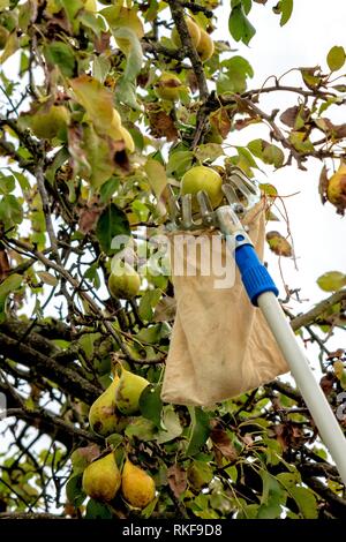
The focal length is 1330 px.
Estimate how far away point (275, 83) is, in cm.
183.8
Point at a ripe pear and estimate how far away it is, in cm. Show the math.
Location: (106, 412)
Endpoints: (103, 436), (117, 375)
Size in pixels = sqrt((117 - 103)^2 + (436 - 375)^2) = 63 px
True size: about 8.7 cm
Distance = focal length * true size / size in pixels = 1330 * 8.7 / 63 = 183.7 cm
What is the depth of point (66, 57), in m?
1.477
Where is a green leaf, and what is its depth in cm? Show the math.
Location: (129, 68)
Endpoints: (129, 28), (129, 106)
Size in pixels = 106 - 28 = 78 px
True size: about 9.4 cm
Distance = focal length * true size / size in pixels = 1330 * 9.4 / 78 = 160.3 cm
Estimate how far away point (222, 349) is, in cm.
155.5
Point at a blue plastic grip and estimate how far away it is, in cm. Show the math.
Location: (254, 273)
Endpoints: (241, 245), (262, 293)
Size in pixels = sqrt((262 - 241)^2 + (293 - 245)^2) = 52 px
True size: about 5.8 cm
Distance = focal length * true size / size in pixels = 1330 * 5.8 / 52 = 148.3 cm
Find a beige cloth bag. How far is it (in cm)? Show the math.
Location: (217, 331)
Endpoints: (208, 405), (254, 206)
Size in pixels = sqrt((254 - 208)^2 + (405 - 206)^2) = 204 px
True size: about 23.9 cm
Distance = focal length * true size / size in pixels = 1330 * 23.9 / 204 = 155.8 cm
